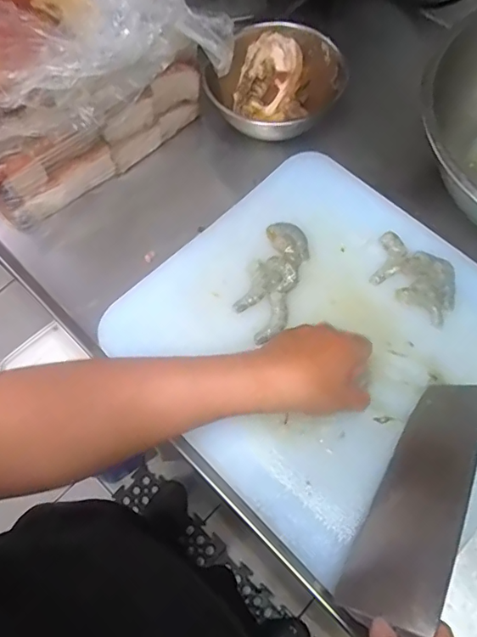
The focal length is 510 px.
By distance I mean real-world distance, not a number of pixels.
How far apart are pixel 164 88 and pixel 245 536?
1020mm

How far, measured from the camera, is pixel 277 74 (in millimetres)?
627

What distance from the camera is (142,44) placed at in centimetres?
46.8

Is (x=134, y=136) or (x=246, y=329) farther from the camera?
(x=134, y=136)

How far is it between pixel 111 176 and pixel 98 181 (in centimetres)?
1.8

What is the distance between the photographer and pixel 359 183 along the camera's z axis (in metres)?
0.58

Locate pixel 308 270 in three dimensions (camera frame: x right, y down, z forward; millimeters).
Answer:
(76, -52, 554)

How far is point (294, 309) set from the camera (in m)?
0.54

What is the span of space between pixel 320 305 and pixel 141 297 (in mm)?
191

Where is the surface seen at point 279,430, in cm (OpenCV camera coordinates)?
(3.9, 10.4, 47.7)

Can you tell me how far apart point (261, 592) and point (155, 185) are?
956 millimetres

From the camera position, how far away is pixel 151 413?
14.41 inches

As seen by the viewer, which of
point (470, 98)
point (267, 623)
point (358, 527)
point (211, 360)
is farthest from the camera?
point (267, 623)

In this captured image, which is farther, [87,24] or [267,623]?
[267,623]

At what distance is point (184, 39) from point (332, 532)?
0.51 m

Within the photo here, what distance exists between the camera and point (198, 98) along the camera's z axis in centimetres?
64.9

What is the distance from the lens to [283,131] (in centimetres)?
60.3

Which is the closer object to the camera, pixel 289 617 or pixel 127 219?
pixel 127 219

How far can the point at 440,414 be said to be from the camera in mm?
460

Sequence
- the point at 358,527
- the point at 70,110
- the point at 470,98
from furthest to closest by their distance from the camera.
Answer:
the point at 470,98 → the point at 70,110 → the point at 358,527

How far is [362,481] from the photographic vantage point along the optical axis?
1.521 feet

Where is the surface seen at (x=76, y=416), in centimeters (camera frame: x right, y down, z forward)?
(-10.9, 6.6, 34.3)

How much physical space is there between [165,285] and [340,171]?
24.2cm
